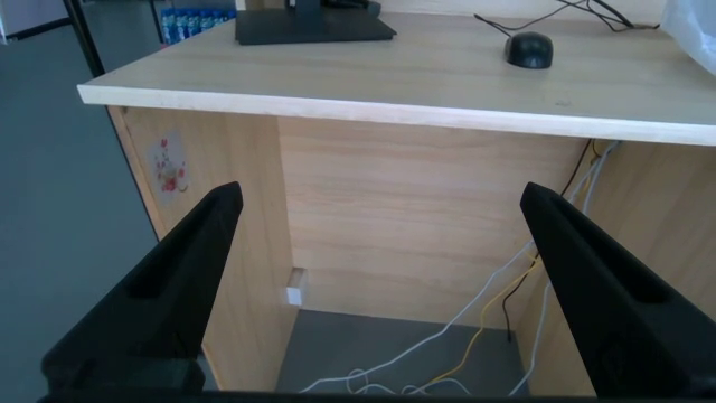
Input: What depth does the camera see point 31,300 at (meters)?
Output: Around 1.228 meters.
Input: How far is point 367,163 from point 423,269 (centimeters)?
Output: Around 37.7 centimeters.
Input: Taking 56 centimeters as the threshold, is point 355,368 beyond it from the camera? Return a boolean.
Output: True
